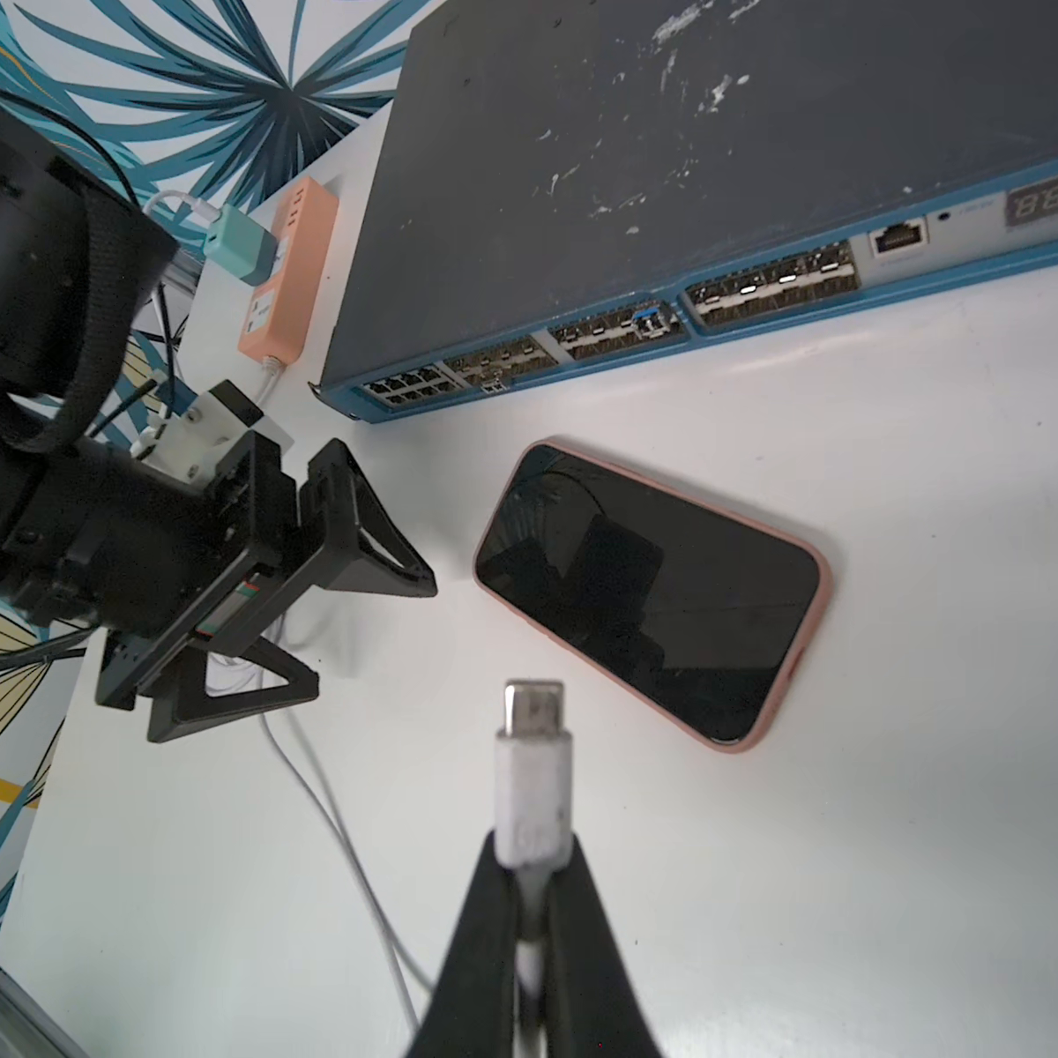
Is the phone's width under 20 centimeters? Yes or no?
Yes
camera to the phone distance pls
(Unit: centimetres) Digits only.
23.3
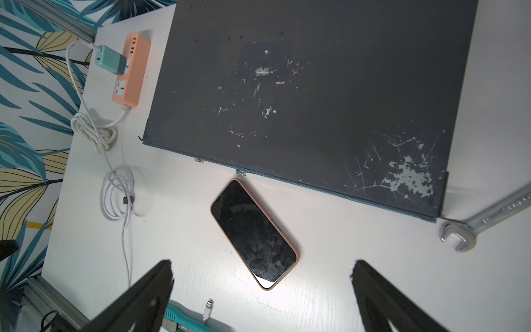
camera to the teal charger at pixel (109, 59) distance pls
(Unit: centimetres) Digits only.
40.6
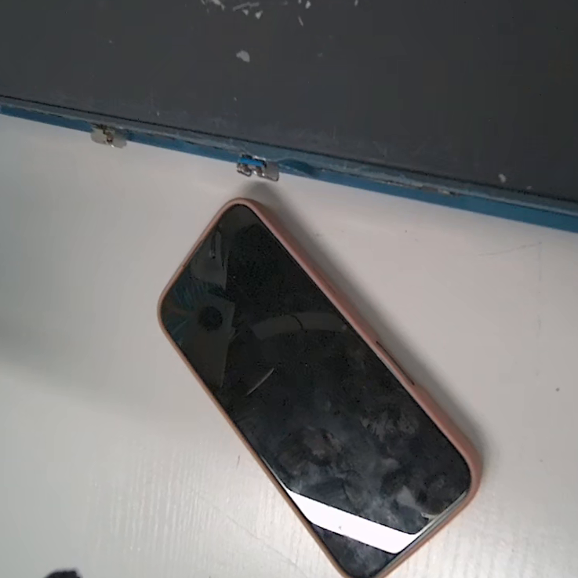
camera to the phone distance pls
(Unit: centimetres) Digits only.
21.0
